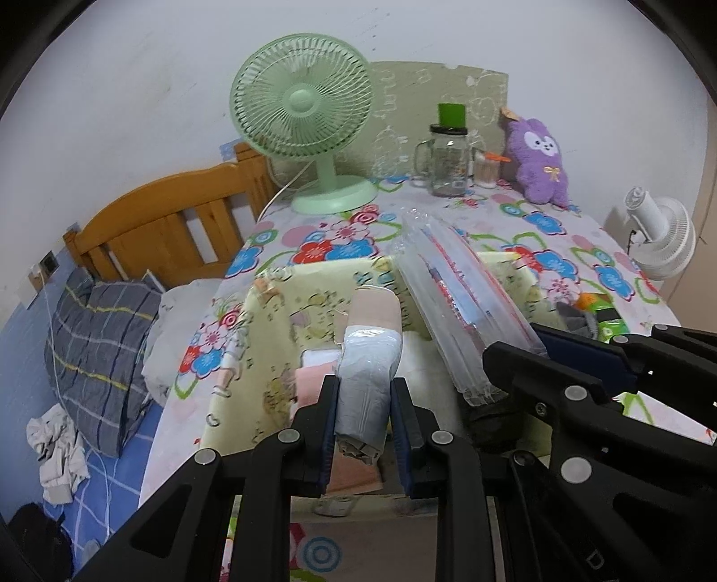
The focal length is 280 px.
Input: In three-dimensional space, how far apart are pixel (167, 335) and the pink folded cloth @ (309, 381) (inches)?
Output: Best guess: 15.0 inches.
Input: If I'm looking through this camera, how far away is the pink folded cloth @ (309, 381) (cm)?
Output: I'd estimate 18.1 centimeters.
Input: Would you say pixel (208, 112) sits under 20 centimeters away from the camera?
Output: No.
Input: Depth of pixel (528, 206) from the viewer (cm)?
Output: 45.2 centimeters.
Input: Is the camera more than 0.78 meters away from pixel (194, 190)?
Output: No.
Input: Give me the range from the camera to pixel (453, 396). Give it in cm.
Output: It's about 15.9 centimeters away.
